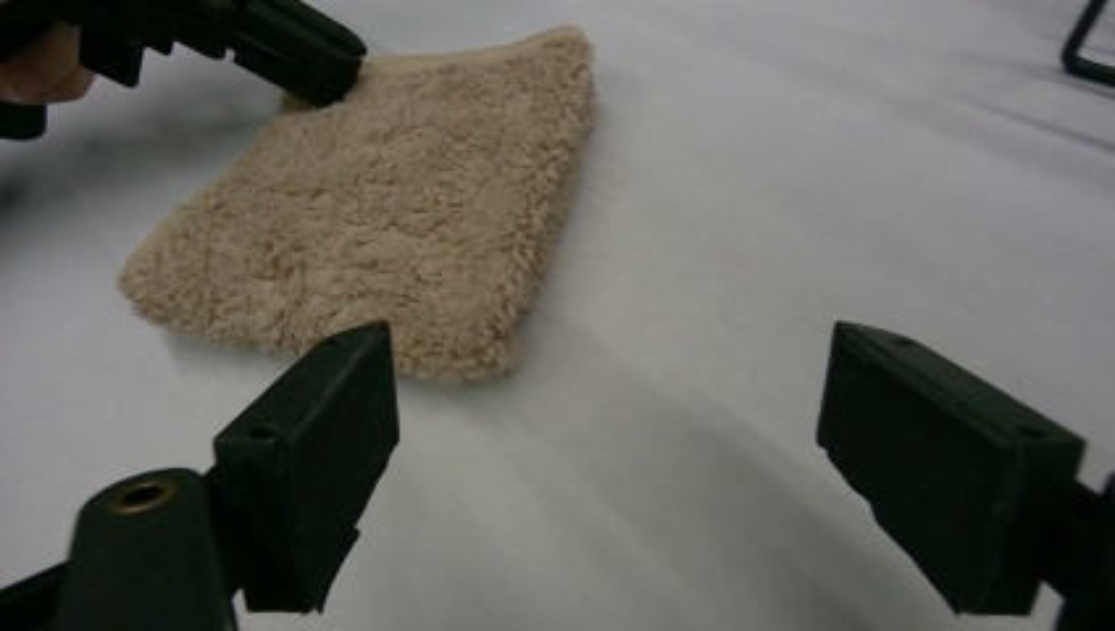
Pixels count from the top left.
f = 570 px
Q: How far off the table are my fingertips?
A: approx. 0.035 m
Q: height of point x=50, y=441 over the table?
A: approx. 0.000 m
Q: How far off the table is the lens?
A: approx. 0.133 m
